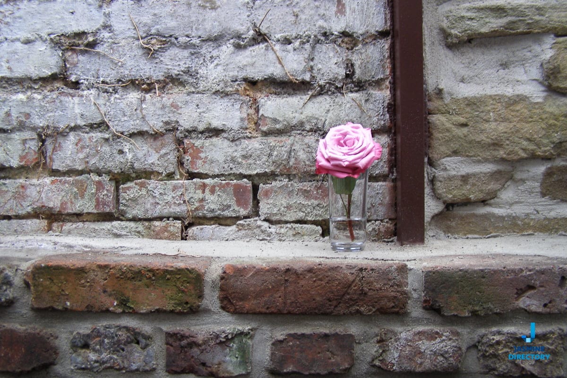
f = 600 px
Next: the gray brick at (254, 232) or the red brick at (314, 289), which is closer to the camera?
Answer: red brick
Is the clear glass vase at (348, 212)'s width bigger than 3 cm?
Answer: Yes
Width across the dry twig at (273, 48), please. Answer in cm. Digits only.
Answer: 0.5
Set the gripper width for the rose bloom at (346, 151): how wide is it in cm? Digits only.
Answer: 8.0
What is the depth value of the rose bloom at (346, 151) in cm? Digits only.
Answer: 76.1
